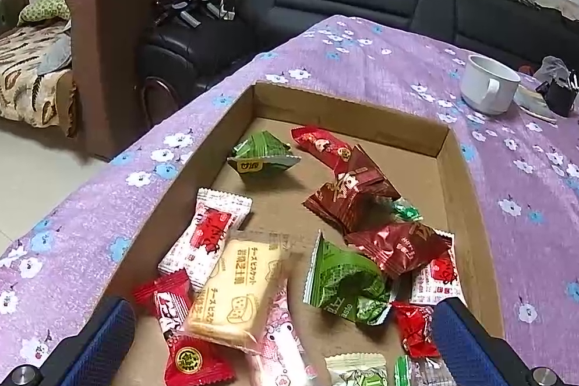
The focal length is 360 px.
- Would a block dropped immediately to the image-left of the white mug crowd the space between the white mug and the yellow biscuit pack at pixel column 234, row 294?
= yes
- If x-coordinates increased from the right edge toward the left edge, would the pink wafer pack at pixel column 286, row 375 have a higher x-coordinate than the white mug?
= yes
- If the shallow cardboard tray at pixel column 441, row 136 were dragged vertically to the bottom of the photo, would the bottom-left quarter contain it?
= no
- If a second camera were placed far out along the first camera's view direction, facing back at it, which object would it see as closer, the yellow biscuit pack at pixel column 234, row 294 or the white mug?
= the white mug
